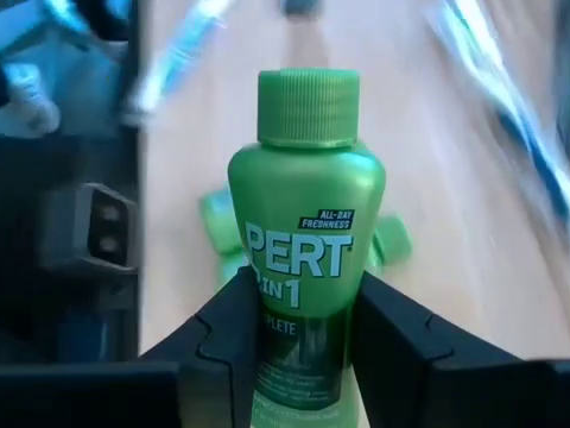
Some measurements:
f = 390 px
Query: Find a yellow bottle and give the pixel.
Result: This photo doesn't show any yellow bottle.
Query: Camera-to-bright green bottle at (x=305, y=226) range? Reply in plain English.
Result: I'd say 3.1 inches.
Query: More than 0.59 inches between the camera and the point at (x=111, y=384)?
Result: yes
Query: From the viewpoint of this shot, is the point at (x=458, y=33) under 20 inches away?
Result: yes
